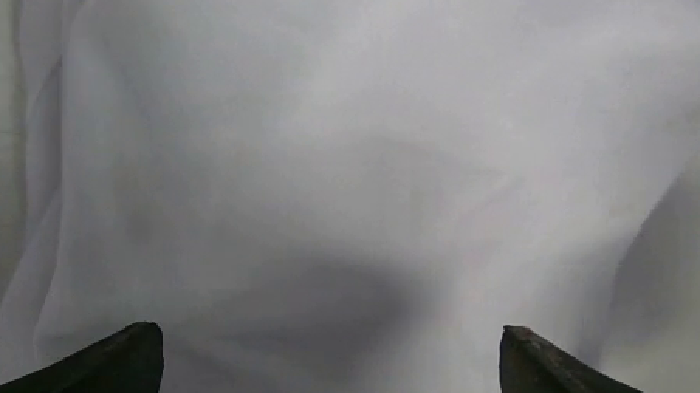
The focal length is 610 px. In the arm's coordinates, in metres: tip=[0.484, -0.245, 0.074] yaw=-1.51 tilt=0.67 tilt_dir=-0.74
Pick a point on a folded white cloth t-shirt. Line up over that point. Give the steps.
Folded white cloth t-shirt: at (361, 126)
Where the gripper would land: (252, 262)
Offset right in the image ≈ 0.037 m
Offset up in the image ≈ 0.040 m
Image right, in the arm's axes = (cos(yaw), sin(yaw)) = (cos(-1.51), sin(-1.51)) = (0.061, -0.998)
Image up, in the arm's axes = (-sin(yaw), cos(yaw)) = (0.998, 0.061)
Move = offset right * image right + offset up * image up = 0.037 * (0.061, -0.998) + 0.040 * (0.998, 0.061) = (0.042, -0.034) m
New position = tip + move = (0.484, -0.245) + (0.042, -0.034) = (0.526, -0.279) m
Distance to move = sqrt(0.042^2 + (-0.034)^2) = 0.054 m
Already lined up (within 0.02 m)? 0.054 >= 0.02, so no
